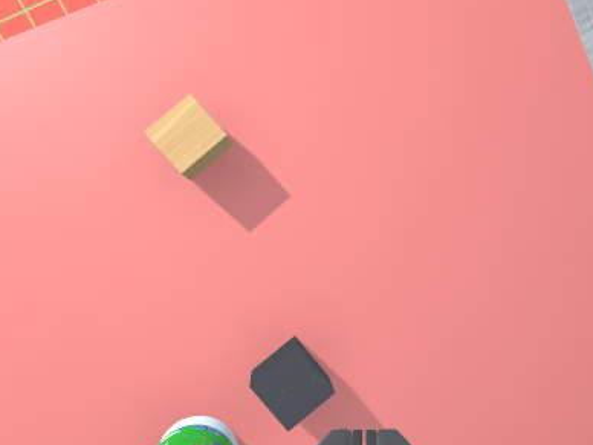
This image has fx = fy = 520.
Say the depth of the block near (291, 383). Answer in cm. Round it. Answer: 29cm.
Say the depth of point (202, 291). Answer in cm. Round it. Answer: 33cm.
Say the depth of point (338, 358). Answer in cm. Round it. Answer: 33cm.
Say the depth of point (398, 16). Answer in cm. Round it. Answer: 34cm.
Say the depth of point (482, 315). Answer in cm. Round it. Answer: 34cm.
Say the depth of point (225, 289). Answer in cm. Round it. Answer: 33cm.
